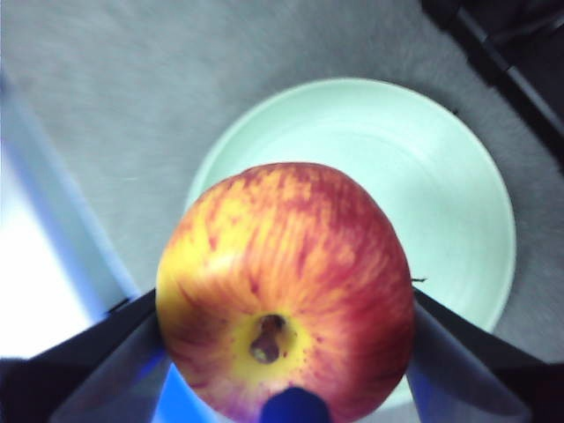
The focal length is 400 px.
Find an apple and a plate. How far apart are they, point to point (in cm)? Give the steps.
Apple: pixel (285, 291), depth: about 8.4 cm
Plate: pixel (432, 175), depth: about 25.5 cm
Gap in the image plane: about 10.0 cm
Depth gap = 25.5 - 8.4 = 17.1 cm
Straight-line distance = sqrt(gap in the image plane^2 + depth gap^2) = sqrt(10.0^2 + 17.1^2) = 19.8 cm
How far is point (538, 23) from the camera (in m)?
0.251
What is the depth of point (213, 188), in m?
0.099
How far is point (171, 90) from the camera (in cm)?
29.9
